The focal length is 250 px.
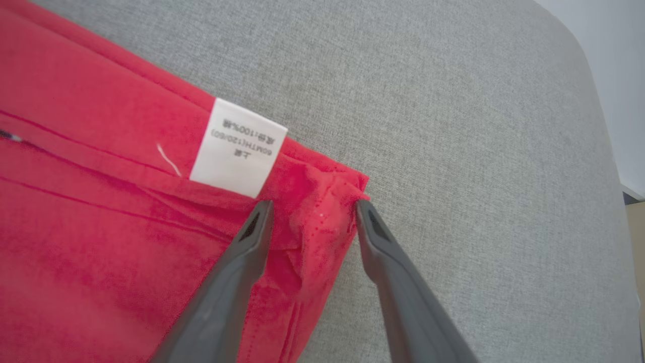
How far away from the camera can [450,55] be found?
0.567ft

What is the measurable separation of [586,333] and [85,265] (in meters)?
0.29

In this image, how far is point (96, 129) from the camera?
9.2cm

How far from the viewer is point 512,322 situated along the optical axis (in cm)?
14.1

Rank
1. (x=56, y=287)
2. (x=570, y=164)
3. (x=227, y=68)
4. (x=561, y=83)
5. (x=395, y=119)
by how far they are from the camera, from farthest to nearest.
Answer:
1. (x=561, y=83)
2. (x=570, y=164)
3. (x=395, y=119)
4. (x=227, y=68)
5. (x=56, y=287)

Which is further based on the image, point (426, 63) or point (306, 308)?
point (426, 63)

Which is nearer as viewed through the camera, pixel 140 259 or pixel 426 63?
pixel 140 259

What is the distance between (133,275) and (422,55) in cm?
19.6

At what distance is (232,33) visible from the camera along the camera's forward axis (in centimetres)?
12.4

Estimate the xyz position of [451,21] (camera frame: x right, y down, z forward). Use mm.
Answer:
(100, -122, 186)

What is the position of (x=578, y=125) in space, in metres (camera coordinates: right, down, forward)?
(0.237, -0.050, 0.218)

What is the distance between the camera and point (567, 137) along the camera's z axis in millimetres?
202

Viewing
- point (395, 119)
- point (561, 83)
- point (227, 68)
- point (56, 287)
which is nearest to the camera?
point (56, 287)

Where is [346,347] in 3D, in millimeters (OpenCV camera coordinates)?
(12, 81, 118)

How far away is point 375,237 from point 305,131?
6.5 cm

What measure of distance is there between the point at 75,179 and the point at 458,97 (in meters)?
0.21

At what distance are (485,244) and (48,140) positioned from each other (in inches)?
8.44

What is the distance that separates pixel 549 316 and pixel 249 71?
233 mm

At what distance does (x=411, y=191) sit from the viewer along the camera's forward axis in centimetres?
13.5

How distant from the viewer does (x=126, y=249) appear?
9.2 cm

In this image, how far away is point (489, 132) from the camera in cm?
16.4

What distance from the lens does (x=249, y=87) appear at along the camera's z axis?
121mm
